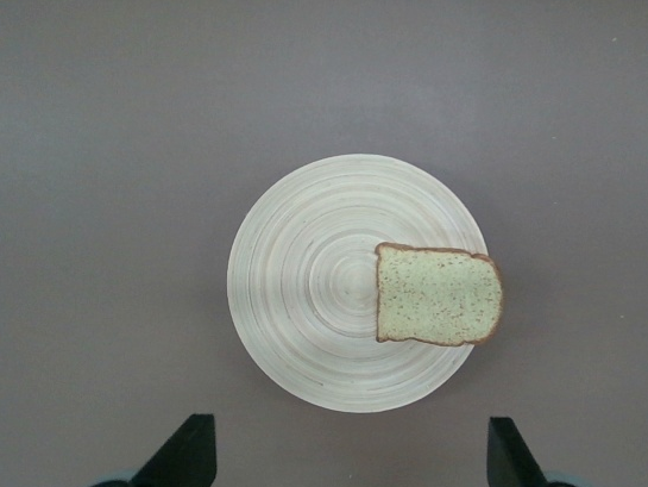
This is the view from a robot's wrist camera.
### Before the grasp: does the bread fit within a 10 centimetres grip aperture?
No.

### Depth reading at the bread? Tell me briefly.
51.7 centimetres from the camera.

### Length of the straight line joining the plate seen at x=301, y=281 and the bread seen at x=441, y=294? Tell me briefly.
About 16.7 centimetres, straight-line.

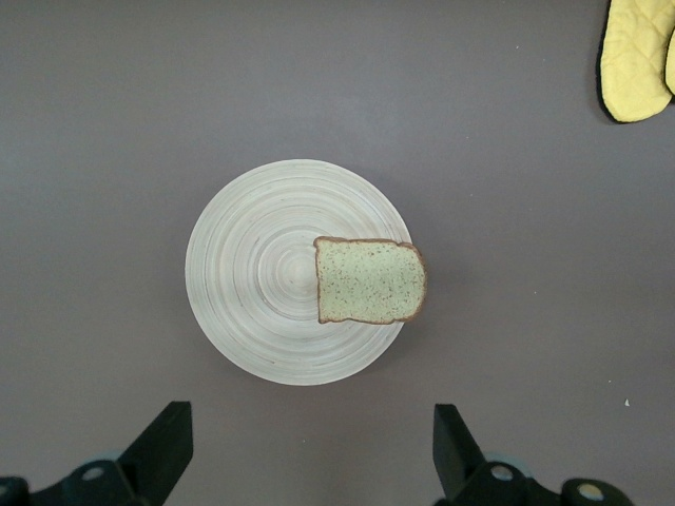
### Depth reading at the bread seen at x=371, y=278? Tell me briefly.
52.2 centimetres from the camera.

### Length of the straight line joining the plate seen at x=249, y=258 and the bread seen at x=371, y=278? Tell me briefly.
About 16.7 centimetres, straight-line.

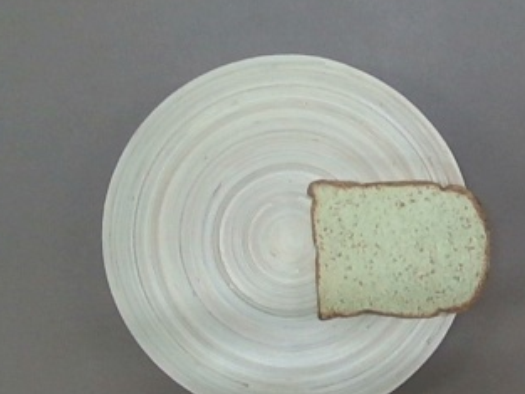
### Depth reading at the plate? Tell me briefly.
55.3 centimetres from the camera.

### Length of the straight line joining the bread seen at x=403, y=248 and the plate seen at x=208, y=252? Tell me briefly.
About 16.6 centimetres, straight-line.

